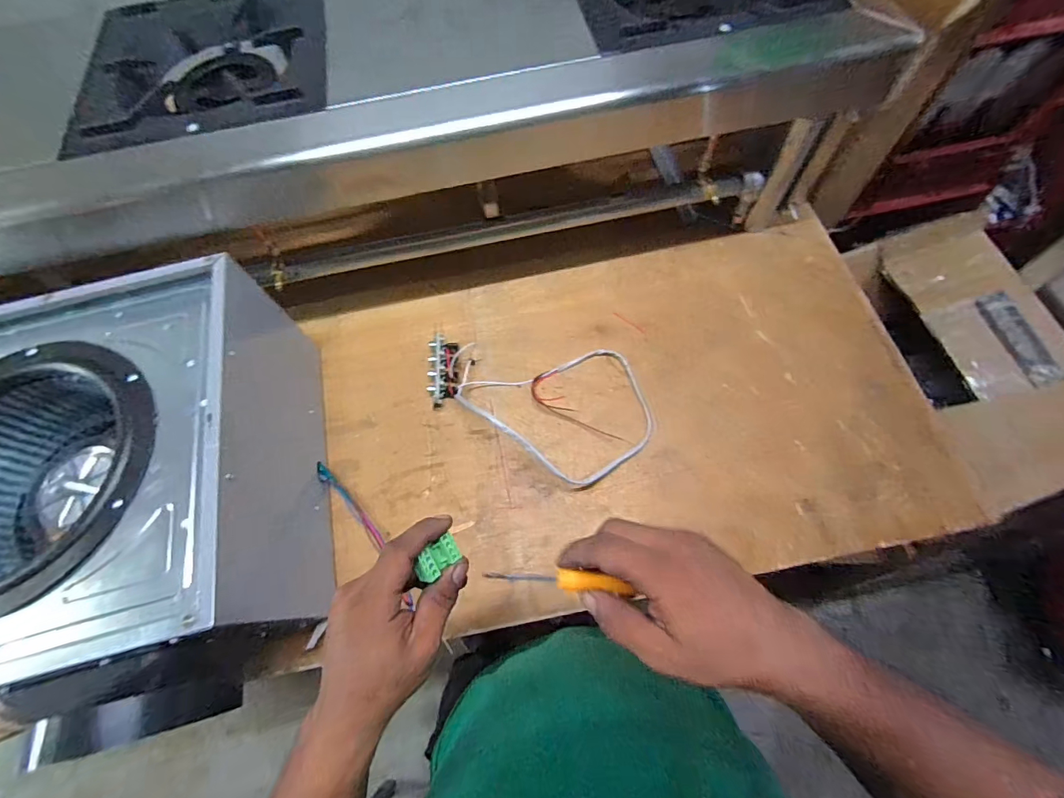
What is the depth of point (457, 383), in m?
0.61
